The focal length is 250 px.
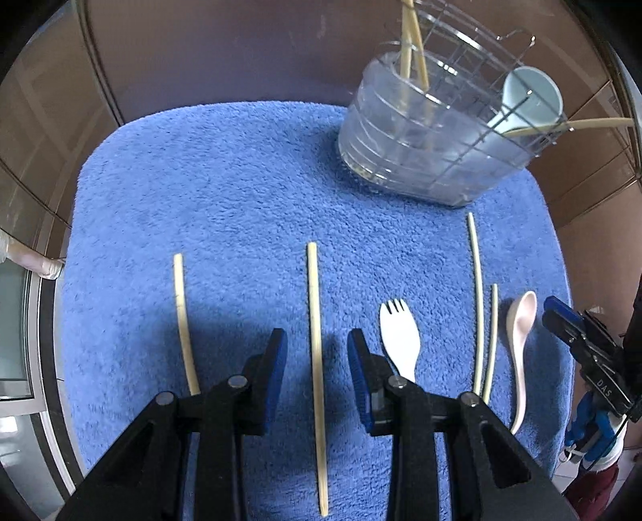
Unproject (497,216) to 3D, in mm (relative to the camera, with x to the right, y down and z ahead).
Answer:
(193, -57, 208)

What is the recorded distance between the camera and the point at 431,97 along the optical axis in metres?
0.094

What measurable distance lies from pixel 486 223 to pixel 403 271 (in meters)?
0.125

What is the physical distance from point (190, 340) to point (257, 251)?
0.225 feet

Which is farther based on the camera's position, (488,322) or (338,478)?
(488,322)

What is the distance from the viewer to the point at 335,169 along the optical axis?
17.8 cm

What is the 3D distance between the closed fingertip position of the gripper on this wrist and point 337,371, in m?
0.030

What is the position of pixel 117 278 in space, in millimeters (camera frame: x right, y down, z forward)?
(-135, 6, 125)

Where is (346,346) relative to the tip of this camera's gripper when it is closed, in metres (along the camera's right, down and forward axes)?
(0.017, 0.012, 0.014)

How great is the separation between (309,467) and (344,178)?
20.3cm

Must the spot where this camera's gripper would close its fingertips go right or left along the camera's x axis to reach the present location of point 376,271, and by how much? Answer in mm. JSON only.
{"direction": "right", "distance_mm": 39}

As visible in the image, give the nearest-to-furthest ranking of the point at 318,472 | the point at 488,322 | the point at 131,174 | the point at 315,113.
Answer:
the point at 318,472, the point at 131,174, the point at 488,322, the point at 315,113

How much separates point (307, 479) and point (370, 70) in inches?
9.91

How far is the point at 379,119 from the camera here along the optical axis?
0.403 ft

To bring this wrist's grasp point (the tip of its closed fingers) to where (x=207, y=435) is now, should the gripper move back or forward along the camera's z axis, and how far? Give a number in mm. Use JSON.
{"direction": "back", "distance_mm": 79}

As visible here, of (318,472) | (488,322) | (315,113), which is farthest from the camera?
(315,113)

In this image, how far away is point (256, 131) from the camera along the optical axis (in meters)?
0.175

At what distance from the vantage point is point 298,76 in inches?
6.72

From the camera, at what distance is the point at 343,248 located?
16.1 centimetres

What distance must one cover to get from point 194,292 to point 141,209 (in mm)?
78

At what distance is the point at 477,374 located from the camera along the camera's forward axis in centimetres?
15.2

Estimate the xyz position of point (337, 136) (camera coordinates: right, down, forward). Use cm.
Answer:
(1.7, -11.4, 18.9)

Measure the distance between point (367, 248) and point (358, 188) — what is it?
48 millimetres

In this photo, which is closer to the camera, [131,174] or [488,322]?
[131,174]

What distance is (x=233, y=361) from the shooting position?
0.425 ft

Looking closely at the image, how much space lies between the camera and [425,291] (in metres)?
0.165

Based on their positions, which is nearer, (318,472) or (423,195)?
(318,472)
